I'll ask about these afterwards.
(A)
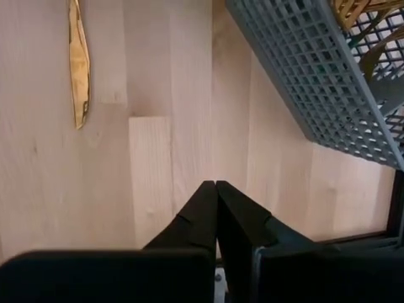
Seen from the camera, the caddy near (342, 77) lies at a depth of 22.1 centimetres.
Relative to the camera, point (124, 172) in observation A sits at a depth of 30.2 centimetres.
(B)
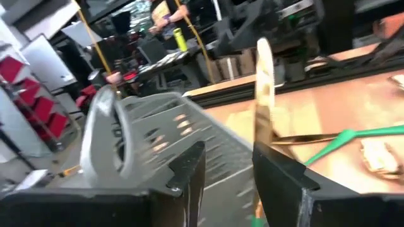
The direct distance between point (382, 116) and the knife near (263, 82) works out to 28.7 centimetres.
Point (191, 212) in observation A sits 7.7 centimetres from the camera.
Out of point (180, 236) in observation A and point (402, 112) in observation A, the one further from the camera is point (402, 112) in observation A.
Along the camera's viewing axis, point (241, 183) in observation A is 34.6 centimetres out.
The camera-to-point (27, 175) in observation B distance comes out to 288.1 centimetres.
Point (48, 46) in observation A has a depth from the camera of 25.5 centimetres.
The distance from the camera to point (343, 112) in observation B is 35.0 centimetres.
